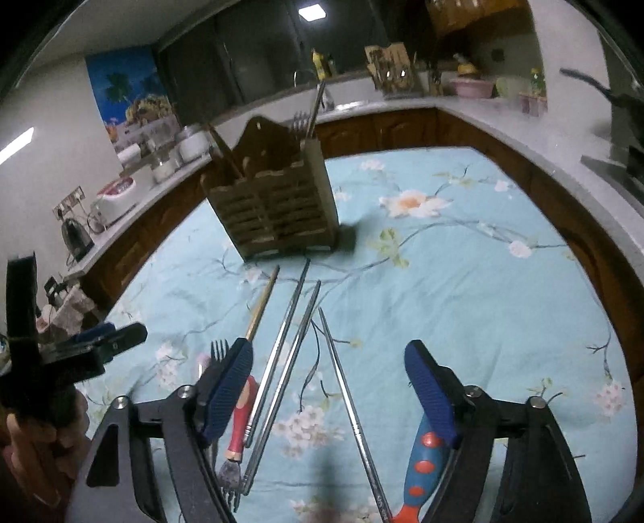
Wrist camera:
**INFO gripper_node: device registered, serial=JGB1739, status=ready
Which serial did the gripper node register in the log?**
JGB1739

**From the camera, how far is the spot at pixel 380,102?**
125.8 cm.

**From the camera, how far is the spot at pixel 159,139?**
156.9 cm.

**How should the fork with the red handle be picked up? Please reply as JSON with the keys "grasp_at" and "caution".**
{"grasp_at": "the red handle", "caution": "keep clear of the tines and avoid knocking the nearby chopsticks"}

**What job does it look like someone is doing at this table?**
Sorting utensils, probably into a holder

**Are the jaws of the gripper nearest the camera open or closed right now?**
Open

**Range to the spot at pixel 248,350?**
11.0 cm.

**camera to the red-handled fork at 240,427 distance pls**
16.8 cm.

